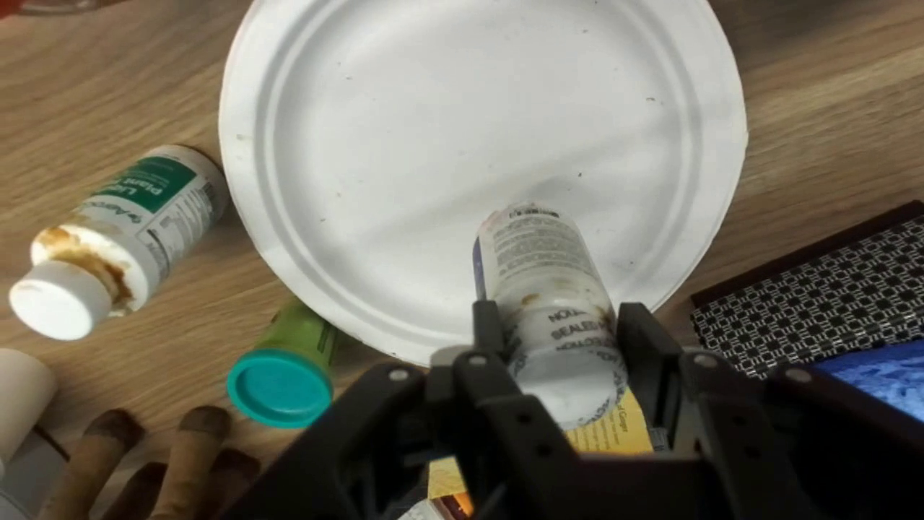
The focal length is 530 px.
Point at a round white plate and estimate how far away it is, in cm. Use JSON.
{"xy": [434, 129], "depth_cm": 23.4}
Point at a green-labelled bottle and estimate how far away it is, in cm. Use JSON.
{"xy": [141, 231], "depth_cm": 19.8}
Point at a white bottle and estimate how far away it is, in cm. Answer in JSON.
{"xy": [552, 288], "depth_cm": 16.7}
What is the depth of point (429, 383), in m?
0.125
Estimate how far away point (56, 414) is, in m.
0.368
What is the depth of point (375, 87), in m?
0.224
